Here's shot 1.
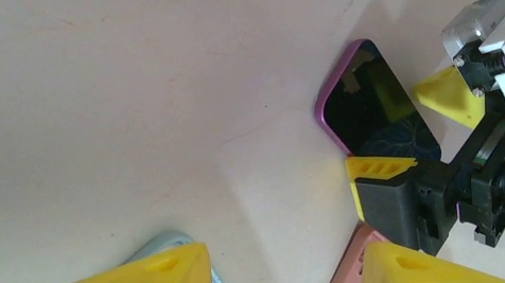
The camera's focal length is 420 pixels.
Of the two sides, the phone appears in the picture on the right.
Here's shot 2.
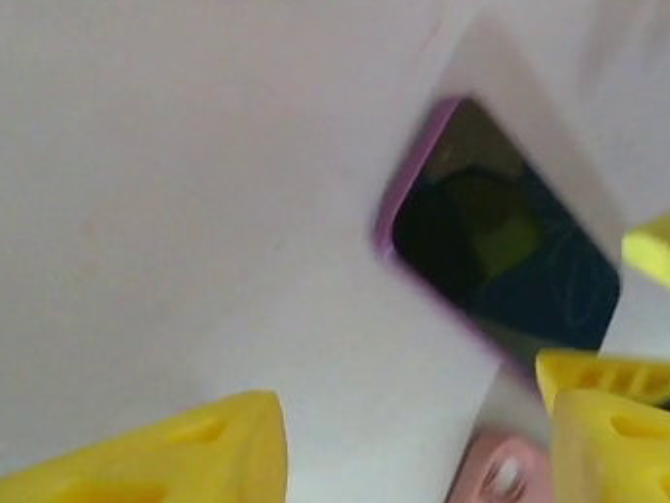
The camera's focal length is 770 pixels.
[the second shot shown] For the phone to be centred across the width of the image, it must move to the left.
